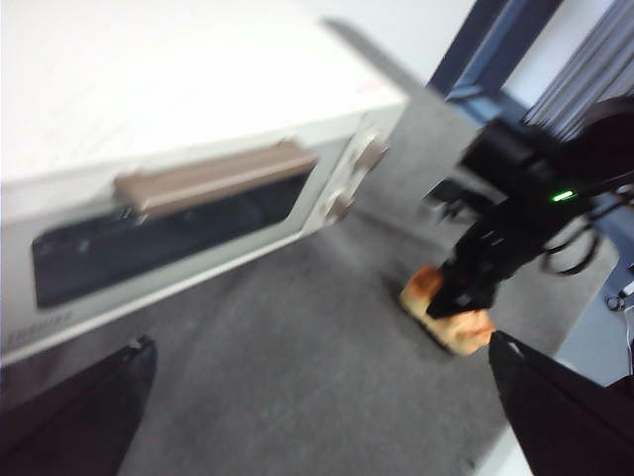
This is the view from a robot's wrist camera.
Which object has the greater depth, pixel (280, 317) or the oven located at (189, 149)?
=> Pixel (280, 317)
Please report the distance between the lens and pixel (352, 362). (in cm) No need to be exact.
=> About 45 centimetres
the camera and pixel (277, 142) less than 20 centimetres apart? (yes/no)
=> No
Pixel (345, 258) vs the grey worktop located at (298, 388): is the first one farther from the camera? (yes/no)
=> Yes
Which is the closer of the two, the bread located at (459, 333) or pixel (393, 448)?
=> Pixel (393, 448)
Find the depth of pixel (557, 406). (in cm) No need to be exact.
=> About 9 centimetres
